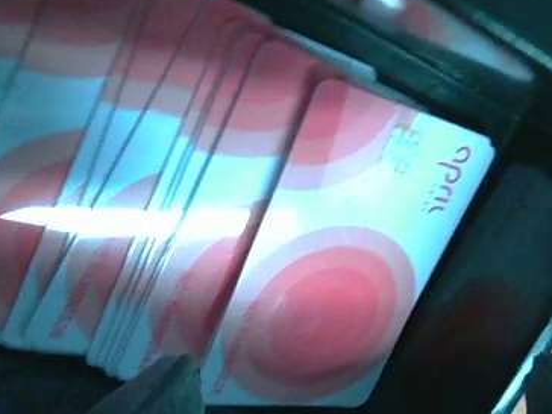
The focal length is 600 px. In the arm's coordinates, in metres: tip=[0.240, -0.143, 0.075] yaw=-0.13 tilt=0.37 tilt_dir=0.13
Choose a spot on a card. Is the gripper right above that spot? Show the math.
Card: pixel (379, 178)
Where the gripper would land: (288, 259)
Offset right in the image: about 0.023 m
Offset up in the image: about 0.017 m
Image right, in the arm's axes = (cos(yaw), sin(yaw)) = (cos(-0.13), sin(-0.13)) = (0.992, -0.130)
Image up, in the arm's axes = (-sin(yaw), cos(yaw)) = (0.130, 0.992)
Move = offset right * image right + offset up * image up = 0.023 * (0.992, -0.130) + 0.017 * (0.130, 0.992) = (0.025, 0.014) m
Goal = tip + move = (0.240, -0.143) + (0.025, 0.014) = (0.265, -0.129) m
Length of the move = sqrt(0.025^2 + 0.014^2) = 0.029 m
Lined up (within 0.02 m)? 0.029 >= 0.02, so no
